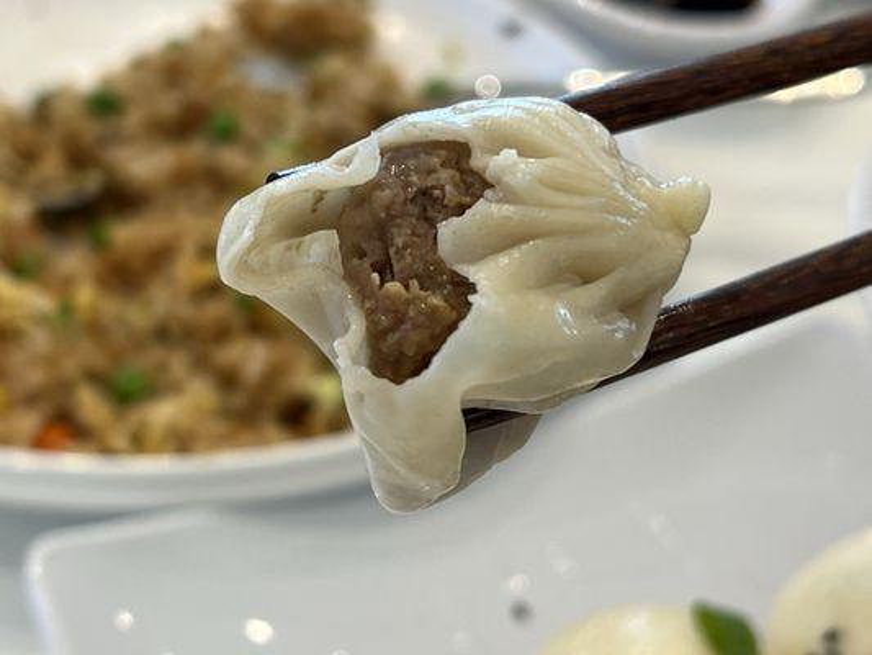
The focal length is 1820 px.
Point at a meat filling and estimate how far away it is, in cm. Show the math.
Position in the image: (408, 252)
Edge pixels: (395, 382), (422, 143)
Apparent size = sqrt((422 - 395)**2 + (382 - 143)**2) = 241 px
Actual size ~ 2.8 cm
Distance = focal length * actual size / apparent size = 1820 * 2.8 / 241 = 21.1 cm
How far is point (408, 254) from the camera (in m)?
0.210
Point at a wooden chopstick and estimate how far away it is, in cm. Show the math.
Position in the image: (730, 74)
Edge pixels: (573, 107), (871, 38)
Apparent size = sqrt((871 - 573)**2 + (107 - 38)**2) = 306 px
Actual size ~ 4.0 cm
Distance = focal length * actual size / apparent size = 1820 * 4.0 / 306 = 23.8 cm
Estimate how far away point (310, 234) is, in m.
0.218
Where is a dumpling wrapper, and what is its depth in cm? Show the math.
Position in the image: (517, 256)
Edge pixels: (306, 329), (704, 207)
Apparent size = sqrt((704 - 306)**2 + (329 - 207)**2) = 416 px
Actual size ~ 4.9 cm
Distance = focal length * actual size / apparent size = 1820 * 4.9 / 416 = 21.4 cm
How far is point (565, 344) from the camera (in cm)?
21.1
